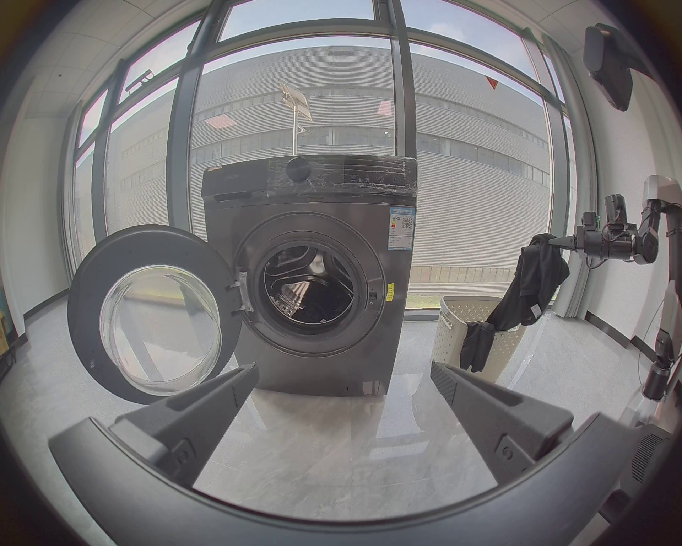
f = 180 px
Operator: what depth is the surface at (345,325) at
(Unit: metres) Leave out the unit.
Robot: 0.551
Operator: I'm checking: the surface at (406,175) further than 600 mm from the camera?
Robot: No.
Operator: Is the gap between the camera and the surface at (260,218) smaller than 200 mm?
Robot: No.
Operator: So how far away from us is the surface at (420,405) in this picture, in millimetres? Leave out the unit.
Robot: 613
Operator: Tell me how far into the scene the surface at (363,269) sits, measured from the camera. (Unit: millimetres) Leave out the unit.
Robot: 502
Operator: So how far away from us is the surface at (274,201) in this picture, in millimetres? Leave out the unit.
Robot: 434
